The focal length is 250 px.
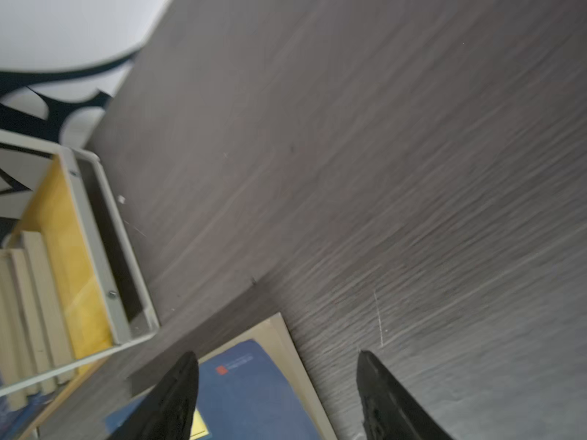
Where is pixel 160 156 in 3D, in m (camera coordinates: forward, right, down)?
(0.227, -0.127, -0.056)

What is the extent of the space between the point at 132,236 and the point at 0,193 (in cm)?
25.7

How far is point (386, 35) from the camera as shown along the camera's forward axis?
0.149 m

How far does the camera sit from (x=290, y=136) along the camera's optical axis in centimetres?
17.1

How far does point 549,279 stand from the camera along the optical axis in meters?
0.113

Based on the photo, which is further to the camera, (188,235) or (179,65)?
(179,65)

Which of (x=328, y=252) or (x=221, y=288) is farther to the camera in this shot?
(x=221, y=288)

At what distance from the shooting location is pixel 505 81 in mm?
125

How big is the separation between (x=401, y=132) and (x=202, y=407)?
0.151m

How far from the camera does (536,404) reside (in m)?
0.112

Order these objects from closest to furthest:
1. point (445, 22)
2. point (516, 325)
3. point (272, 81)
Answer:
point (516, 325) < point (445, 22) < point (272, 81)

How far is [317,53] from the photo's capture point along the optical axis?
0.167m

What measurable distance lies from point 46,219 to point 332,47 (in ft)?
1.005

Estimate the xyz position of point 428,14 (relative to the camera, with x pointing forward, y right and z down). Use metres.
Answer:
(0.141, 0.073, -0.105)

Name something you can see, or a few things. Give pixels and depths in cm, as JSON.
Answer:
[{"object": "shelf", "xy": [66, 248], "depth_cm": 21.6}]

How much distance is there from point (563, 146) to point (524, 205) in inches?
1.06

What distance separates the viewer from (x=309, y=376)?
0.149 m

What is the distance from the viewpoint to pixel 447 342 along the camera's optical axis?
126mm
